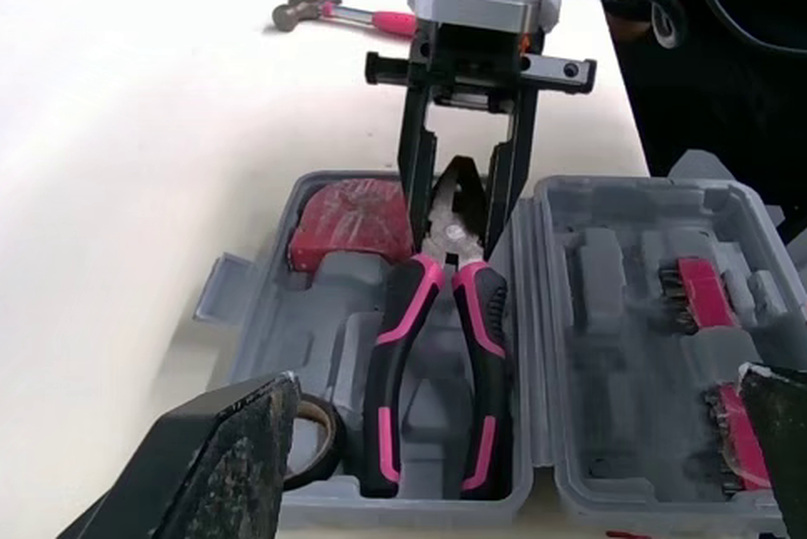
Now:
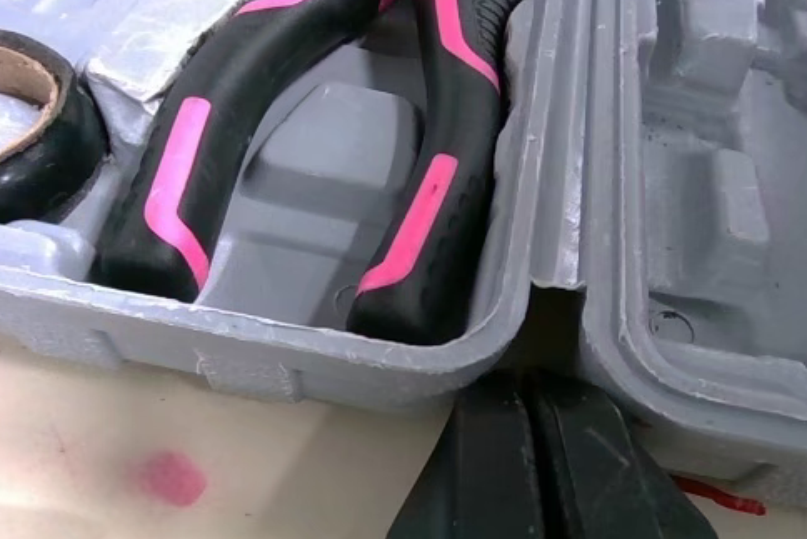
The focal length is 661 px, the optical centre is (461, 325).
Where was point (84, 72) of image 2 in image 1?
[333, 404]
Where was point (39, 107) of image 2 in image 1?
[312, 420]
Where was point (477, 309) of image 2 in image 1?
[514, 482]
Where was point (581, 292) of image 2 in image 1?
[552, 467]
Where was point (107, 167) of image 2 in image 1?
[345, 441]
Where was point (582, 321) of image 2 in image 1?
[554, 477]
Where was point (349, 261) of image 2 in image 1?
[455, 463]
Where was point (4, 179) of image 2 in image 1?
[320, 460]
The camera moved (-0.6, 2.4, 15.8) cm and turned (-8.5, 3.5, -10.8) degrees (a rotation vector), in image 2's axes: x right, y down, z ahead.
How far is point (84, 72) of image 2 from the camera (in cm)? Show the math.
Match in image 1: (333, 404)
Lens distortion: small
Corrected for the turn = (333, 404) rotated by (8.5, -3.5, 10.8) degrees = (288, 277)
Disparity in y = 277 - 72 = 205 px
Pixels from centre = 277 - 325 = -48 px
Depth = (focal length * move down - pixels from centre * move ahead) / disparity = (661 * 2.4 - (-48) * 15.8) / 205 = (1586.4 - (-758.4)) / 205 = 2344.8 / 205 = 11.4 cm
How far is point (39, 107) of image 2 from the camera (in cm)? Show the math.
Match in image 1: (312, 420)
Lens distortion: small
Corrected for the turn = (312, 420) rotated by (8.5, -3.5, 10.8) degrees = (264, 289)
Disparity in x = 264 - 39 = 225 px
Pixels from centre = 264 - 461 = -197 px
Depth = (focal length * move right - pixels from centre * move ahead) / disparity = (661 * (-0.6) - (-197) * 15.8) / 225 = (-396.6 - (-3112.6)) / 225 = 2716 / 225 = 12.1 cm
